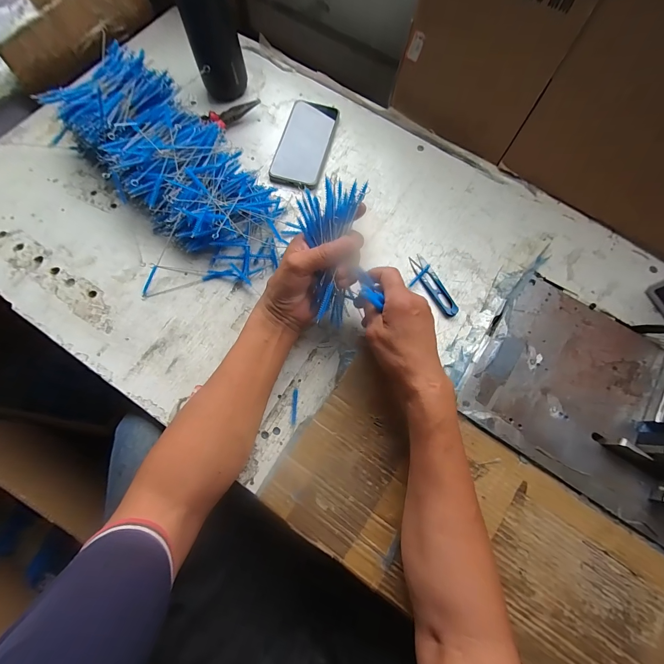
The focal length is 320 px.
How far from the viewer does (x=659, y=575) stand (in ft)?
1.137

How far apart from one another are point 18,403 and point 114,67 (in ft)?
2.681

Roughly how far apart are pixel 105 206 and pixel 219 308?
250mm

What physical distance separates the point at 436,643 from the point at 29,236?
0.695 metres

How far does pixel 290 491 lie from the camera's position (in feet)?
1.199

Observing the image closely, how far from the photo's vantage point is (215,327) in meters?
0.422

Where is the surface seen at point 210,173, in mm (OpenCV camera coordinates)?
(-168, -219, 437)

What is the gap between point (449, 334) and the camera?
42.9cm

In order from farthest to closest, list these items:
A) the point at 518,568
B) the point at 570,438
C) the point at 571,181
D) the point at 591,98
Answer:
the point at 571,181
the point at 591,98
the point at 570,438
the point at 518,568

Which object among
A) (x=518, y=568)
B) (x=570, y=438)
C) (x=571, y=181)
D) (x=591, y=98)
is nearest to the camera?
(x=518, y=568)

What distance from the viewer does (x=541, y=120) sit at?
18.17 inches

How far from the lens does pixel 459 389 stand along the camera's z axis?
39.8 cm

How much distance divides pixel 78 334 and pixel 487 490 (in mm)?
548

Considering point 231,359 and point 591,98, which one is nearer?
point 231,359

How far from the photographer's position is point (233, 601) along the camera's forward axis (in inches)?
15.44

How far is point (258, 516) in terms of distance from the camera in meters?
0.444

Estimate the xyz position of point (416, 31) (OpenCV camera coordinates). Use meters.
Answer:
(0.128, -0.459, 0.483)

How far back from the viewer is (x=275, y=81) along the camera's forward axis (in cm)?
56.1

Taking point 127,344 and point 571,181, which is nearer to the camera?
point 127,344

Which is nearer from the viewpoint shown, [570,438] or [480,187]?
[570,438]

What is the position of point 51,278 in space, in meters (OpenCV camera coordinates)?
(-0.392, -0.074, 0.441)

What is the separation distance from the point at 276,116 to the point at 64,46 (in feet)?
1.282

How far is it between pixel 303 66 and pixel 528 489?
29.38 inches
